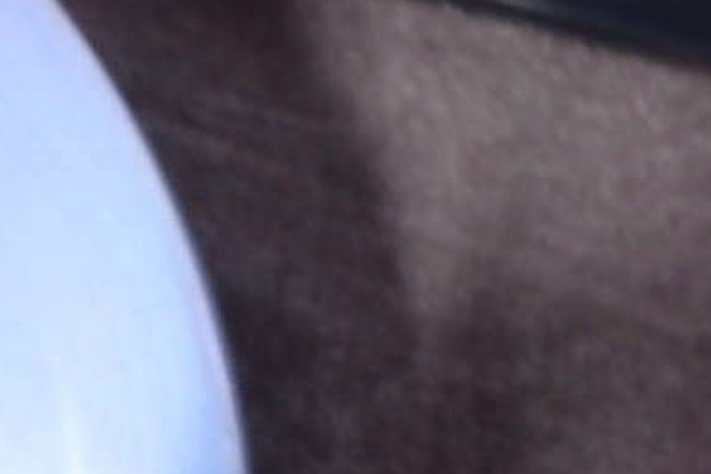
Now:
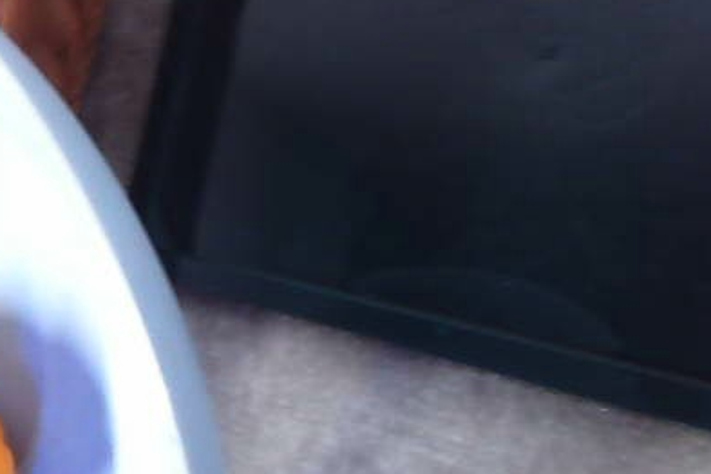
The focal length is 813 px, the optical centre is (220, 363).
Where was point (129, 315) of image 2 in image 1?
moved
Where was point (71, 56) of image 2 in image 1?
out of view
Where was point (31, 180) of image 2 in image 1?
out of view
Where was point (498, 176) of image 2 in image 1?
out of view
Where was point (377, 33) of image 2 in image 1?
out of view
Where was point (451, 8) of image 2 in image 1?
out of view
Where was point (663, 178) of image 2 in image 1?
out of view
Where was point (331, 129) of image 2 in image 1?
out of view
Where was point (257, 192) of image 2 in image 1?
out of view
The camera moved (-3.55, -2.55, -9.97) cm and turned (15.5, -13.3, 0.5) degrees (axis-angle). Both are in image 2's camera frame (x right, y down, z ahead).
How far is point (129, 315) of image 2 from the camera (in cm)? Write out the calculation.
Same point in image 1: it moved, so can't triangulate
Estimated depth ≈ 8.6 cm
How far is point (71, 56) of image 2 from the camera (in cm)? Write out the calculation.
Same point in image 1: out of view, so can't triangulate
Estimated depth ≈ 30.3 cm
